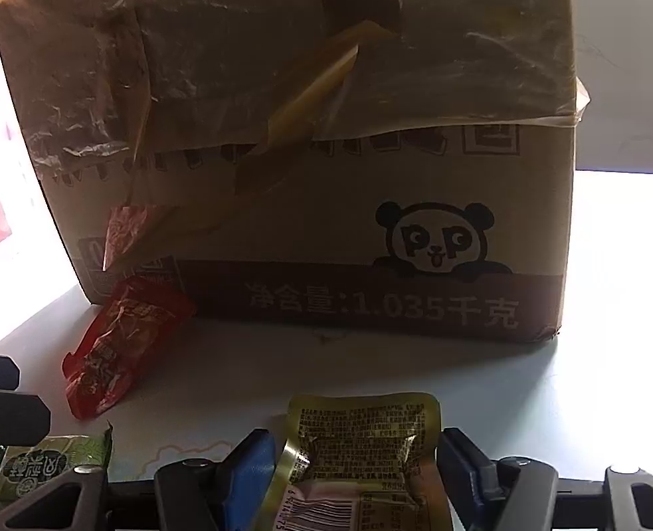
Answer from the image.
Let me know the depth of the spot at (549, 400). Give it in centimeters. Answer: Estimated at 17.2 cm.
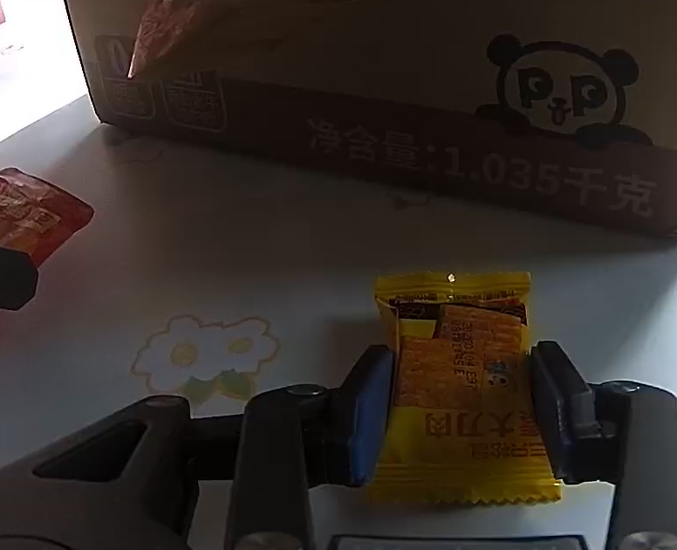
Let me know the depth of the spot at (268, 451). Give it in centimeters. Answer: Estimated at 8.2 cm.
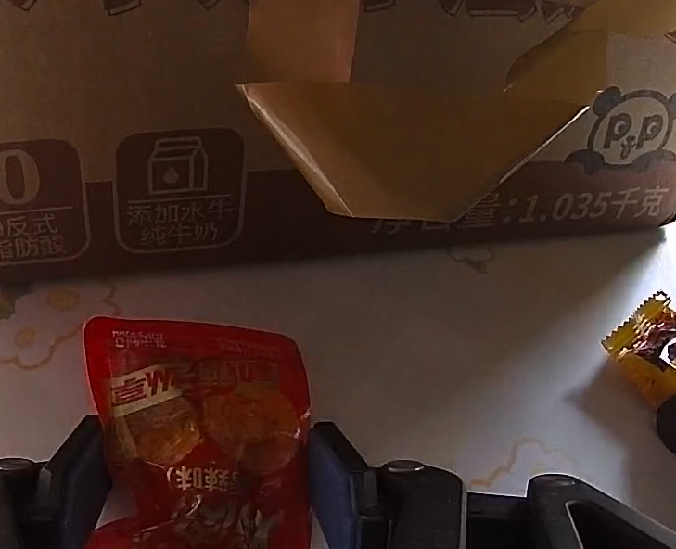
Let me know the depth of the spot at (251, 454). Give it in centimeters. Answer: Estimated at 13.8 cm.
